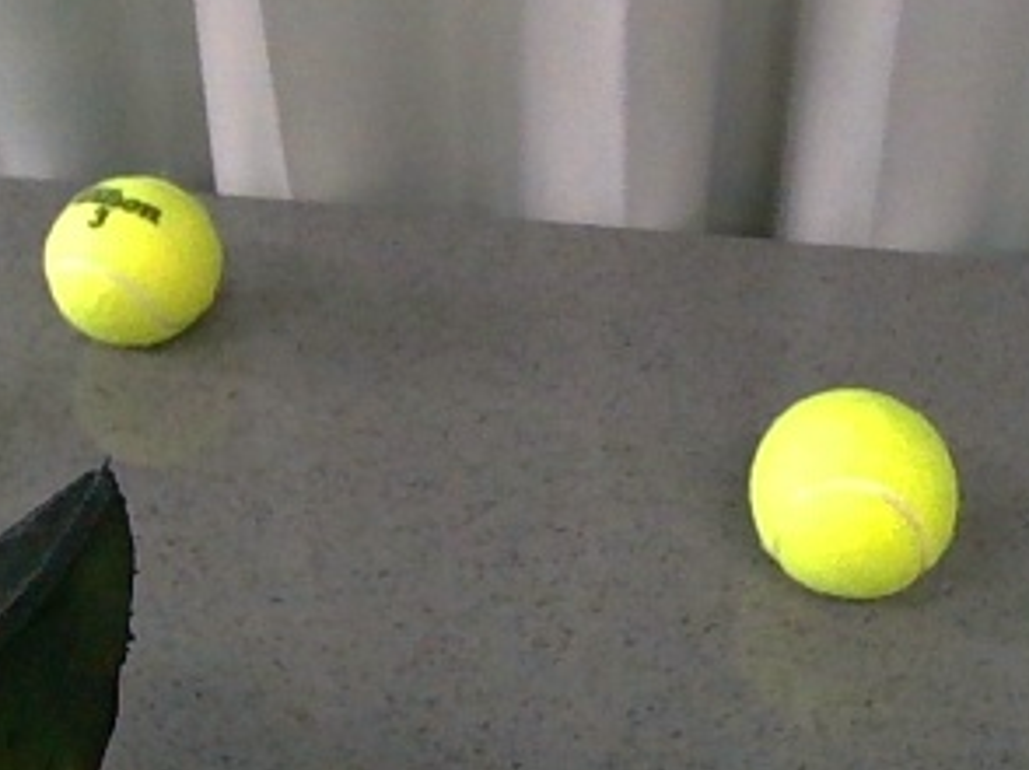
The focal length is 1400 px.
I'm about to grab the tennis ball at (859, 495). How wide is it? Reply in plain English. That'd be about 6.6 cm.
